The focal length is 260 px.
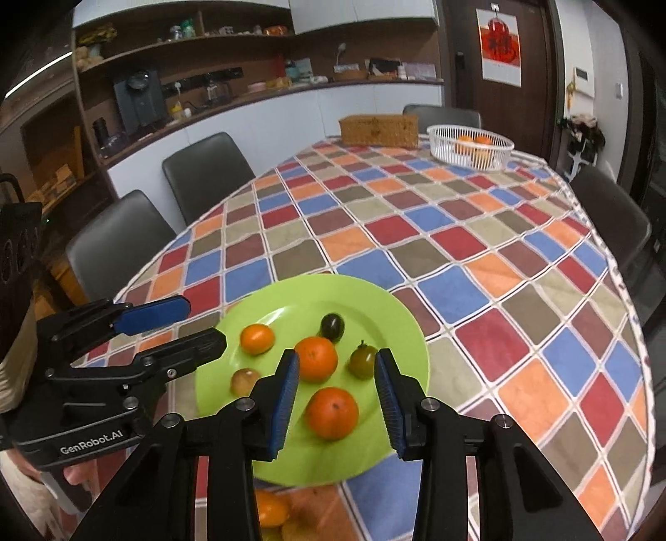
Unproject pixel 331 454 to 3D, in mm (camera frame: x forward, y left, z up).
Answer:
(163, 4, -126)

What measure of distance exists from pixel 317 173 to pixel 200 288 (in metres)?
0.424

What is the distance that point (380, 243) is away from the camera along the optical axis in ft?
1.184

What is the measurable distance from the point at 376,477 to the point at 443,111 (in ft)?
4.057

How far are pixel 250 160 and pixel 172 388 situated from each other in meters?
1.262

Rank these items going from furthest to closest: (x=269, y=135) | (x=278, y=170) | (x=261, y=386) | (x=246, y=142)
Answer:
(x=269, y=135) → (x=246, y=142) → (x=278, y=170) → (x=261, y=386)

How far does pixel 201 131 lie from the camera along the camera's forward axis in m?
0.877

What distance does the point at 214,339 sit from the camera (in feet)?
0.410

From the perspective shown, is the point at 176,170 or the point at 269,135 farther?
the point at 269,135

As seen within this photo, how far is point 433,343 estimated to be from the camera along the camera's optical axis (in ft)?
0.776

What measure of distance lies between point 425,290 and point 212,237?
1.298 feet

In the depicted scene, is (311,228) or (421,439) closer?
(421,439)

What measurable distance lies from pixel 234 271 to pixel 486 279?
35.2cm

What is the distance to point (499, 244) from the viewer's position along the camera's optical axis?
0.330m

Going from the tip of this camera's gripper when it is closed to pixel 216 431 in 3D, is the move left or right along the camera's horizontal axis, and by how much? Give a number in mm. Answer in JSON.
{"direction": "left", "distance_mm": 39}

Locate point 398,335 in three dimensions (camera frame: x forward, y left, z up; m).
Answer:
(0.231, -0.058, -0.045)

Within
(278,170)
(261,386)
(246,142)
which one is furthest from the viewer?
(246,142)

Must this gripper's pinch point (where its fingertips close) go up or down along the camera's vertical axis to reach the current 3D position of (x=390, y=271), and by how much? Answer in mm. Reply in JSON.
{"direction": "up", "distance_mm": 55}

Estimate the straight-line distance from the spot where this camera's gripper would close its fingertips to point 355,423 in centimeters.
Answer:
8.0

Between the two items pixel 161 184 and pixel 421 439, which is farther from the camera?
pixel 161 184

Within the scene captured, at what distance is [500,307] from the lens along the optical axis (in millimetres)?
252

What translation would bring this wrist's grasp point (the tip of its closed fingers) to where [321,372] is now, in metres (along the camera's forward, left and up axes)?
(0.081, 0.014, -0.036)

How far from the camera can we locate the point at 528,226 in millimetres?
356

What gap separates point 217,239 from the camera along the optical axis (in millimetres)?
443

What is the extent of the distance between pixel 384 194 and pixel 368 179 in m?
0.093

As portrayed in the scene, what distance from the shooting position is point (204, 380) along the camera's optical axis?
21.5 cm

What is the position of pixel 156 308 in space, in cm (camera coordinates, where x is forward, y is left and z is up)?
(13.8, 11.8, -1.5)
